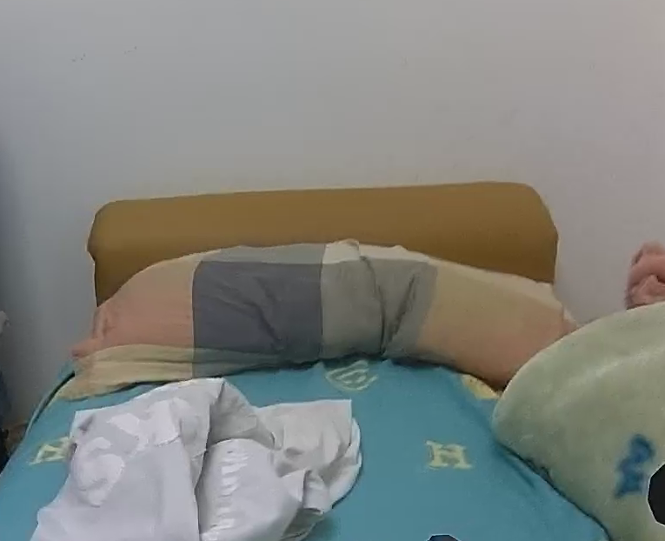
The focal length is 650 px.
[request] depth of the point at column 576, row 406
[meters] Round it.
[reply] 0.52 m
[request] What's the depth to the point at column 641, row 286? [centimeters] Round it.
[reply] 94 cm
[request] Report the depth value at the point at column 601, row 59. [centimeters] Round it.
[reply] 119 cm
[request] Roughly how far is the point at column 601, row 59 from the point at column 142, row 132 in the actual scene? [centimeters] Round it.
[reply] 91 cm
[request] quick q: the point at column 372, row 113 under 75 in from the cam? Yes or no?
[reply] yes
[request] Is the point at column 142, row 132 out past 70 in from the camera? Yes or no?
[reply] no
